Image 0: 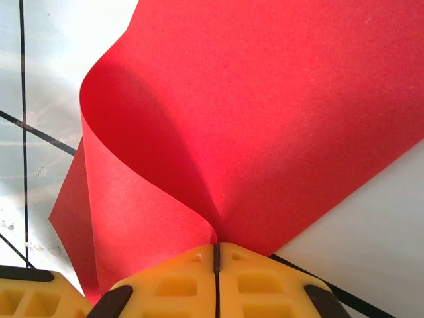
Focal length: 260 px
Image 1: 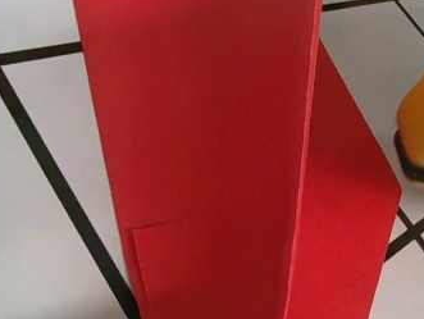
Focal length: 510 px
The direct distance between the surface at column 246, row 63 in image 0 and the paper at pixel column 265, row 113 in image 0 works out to fifteen millimetres.
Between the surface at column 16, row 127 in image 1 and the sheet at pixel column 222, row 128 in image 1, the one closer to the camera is the surface at column 16, row 127 in image 1.
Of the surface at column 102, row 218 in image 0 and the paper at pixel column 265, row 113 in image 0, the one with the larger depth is the surface at column 102, row 218 in image 0.
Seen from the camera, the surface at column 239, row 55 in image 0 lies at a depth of seventy-six millimetres.
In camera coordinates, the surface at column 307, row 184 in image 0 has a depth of seventy-three millimetres.
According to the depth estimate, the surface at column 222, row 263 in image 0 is seventy-four millimetres from the camera.
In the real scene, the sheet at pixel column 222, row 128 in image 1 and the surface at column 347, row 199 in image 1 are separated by forty-eight millimetres, point to point.
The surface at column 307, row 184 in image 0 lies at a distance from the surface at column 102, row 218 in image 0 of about eighty-seven millimetres.
